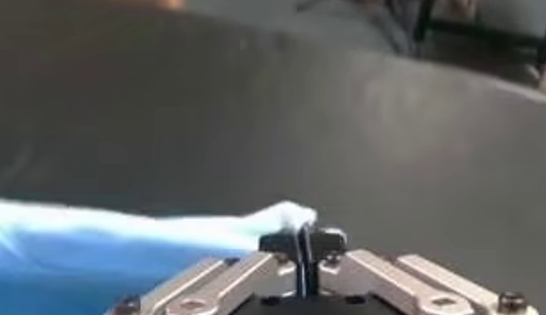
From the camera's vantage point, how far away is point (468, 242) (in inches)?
14.83

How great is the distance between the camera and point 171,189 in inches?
15.36

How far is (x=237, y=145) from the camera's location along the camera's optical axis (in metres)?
0.44

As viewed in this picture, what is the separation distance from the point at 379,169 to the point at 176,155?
0.15 m

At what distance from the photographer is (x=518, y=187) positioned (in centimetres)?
42.8

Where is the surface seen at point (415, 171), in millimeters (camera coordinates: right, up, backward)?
(105, -10, -431)

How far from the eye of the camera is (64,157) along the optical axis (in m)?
0.41

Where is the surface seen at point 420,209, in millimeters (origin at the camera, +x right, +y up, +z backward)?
(99, -34, -398)

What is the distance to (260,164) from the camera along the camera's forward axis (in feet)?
1.38

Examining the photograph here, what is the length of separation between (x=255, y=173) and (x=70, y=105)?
0.536 ft

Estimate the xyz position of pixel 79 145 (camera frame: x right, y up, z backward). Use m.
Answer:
(-0.139, 0.009, -0.418)

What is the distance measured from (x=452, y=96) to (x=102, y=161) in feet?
1.02

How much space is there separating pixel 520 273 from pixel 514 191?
3.30 inches

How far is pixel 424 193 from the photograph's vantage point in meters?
0.41

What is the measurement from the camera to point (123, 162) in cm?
40.6

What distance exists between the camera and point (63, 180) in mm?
387

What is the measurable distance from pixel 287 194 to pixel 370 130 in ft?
0.37

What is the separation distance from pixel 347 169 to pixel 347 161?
0.01 m
